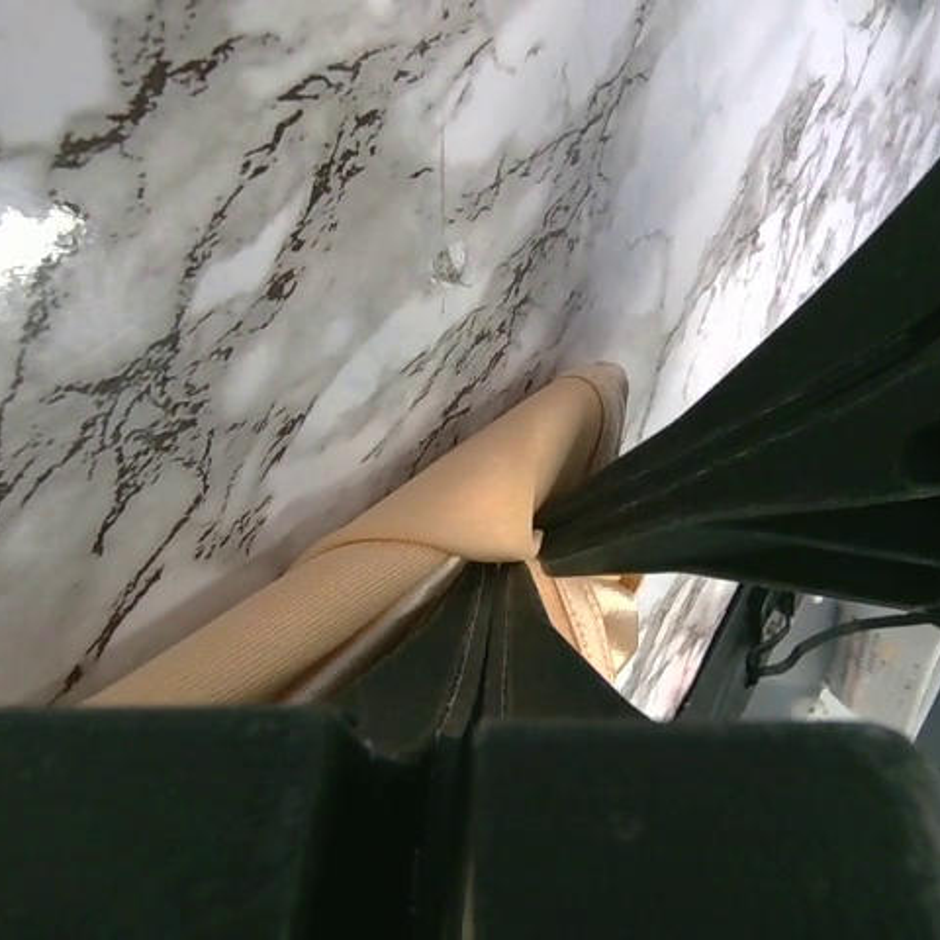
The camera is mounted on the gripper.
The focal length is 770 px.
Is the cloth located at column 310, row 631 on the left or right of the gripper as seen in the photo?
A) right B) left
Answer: B) left
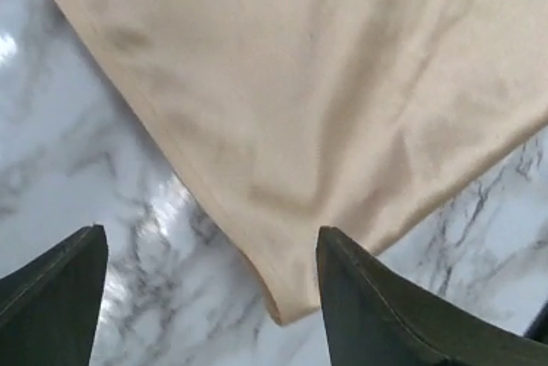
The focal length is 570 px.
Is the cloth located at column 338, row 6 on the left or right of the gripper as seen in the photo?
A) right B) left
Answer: A) right
